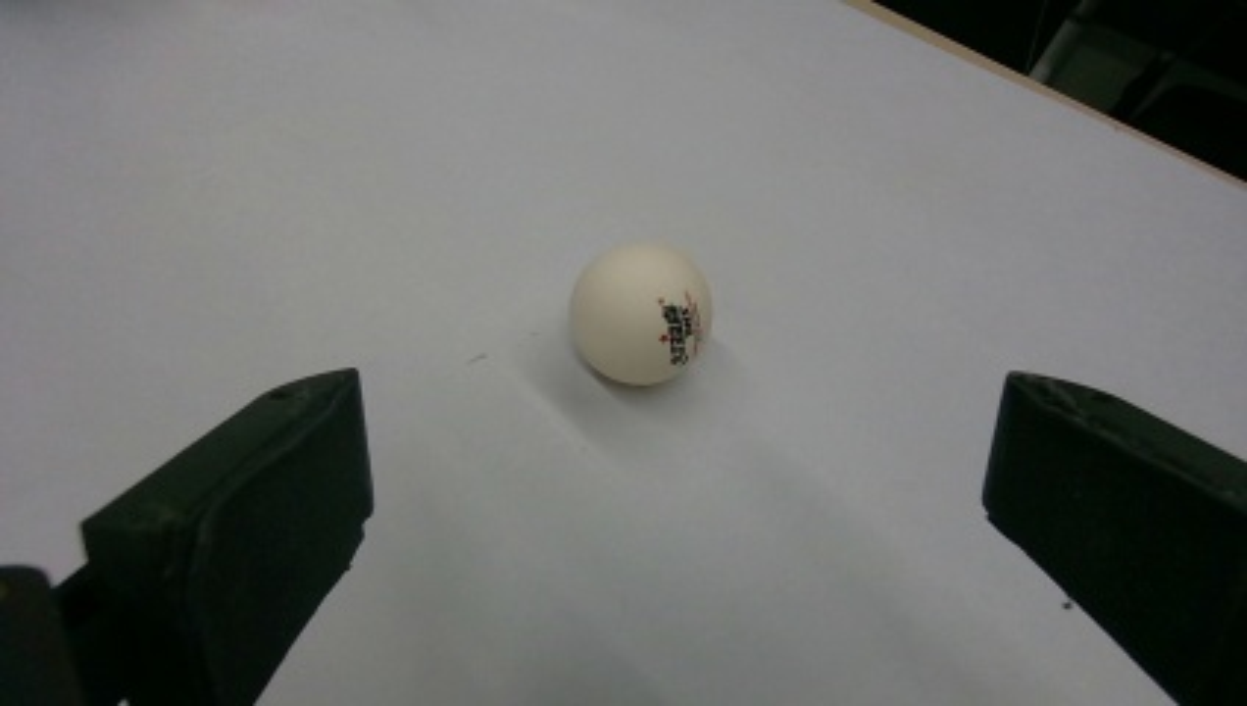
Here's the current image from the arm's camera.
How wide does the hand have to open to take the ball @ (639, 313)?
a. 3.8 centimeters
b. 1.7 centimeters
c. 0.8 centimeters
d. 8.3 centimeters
a
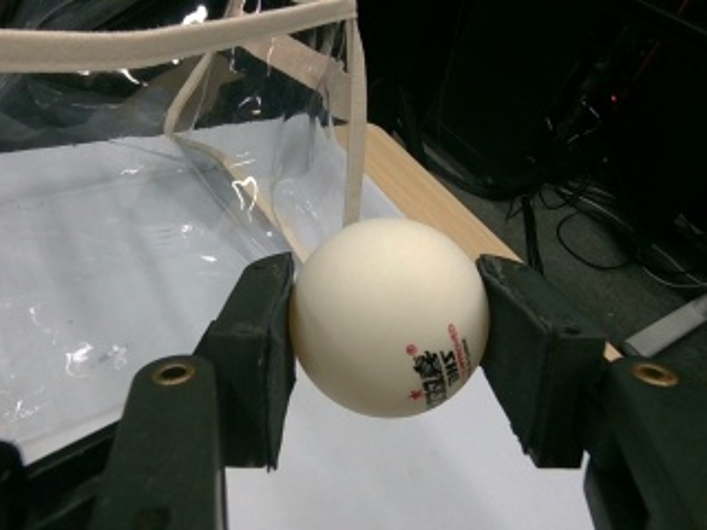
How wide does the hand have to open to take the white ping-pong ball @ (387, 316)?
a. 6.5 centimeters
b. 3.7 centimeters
b
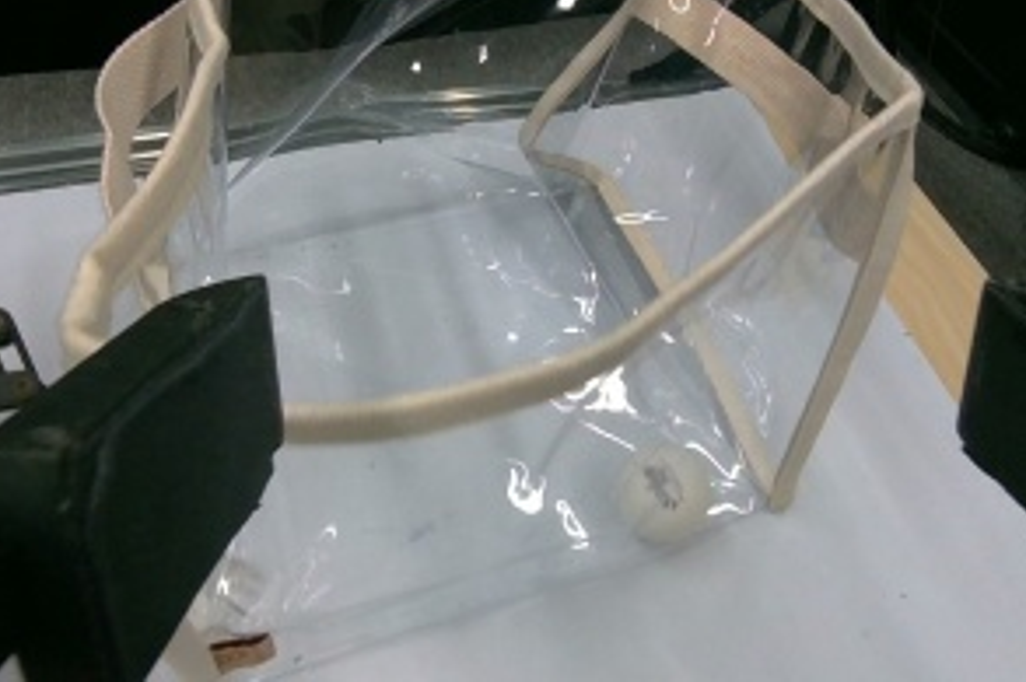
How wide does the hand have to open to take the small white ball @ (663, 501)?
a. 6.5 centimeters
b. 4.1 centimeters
b
